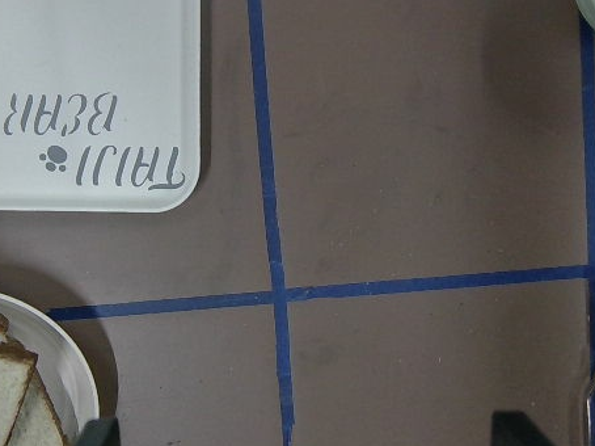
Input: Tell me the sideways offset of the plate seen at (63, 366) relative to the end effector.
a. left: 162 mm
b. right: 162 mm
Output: a.
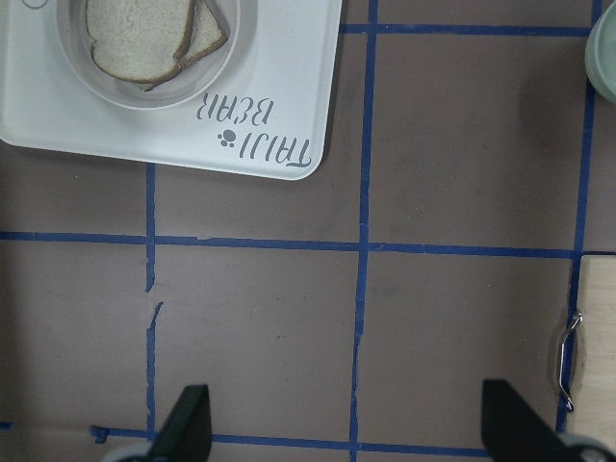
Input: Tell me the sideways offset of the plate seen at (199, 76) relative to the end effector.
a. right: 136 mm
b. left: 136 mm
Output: b.
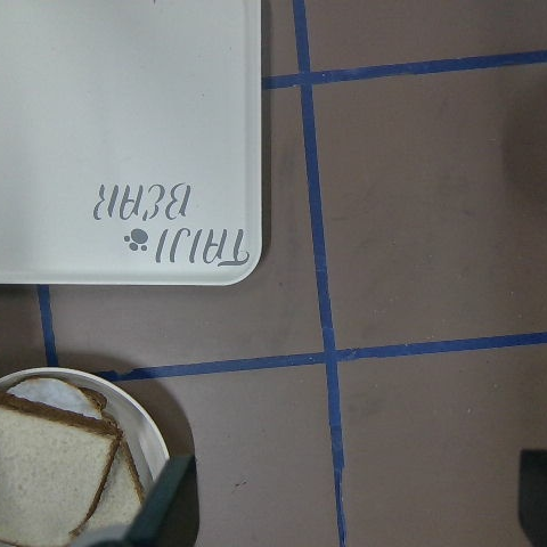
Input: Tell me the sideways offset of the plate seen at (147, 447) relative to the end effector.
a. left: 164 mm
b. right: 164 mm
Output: a.
